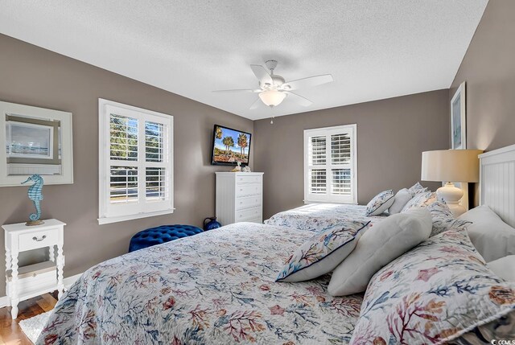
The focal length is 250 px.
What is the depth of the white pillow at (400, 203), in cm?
314.8
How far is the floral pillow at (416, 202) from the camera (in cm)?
256.6
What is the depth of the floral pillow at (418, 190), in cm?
327.3
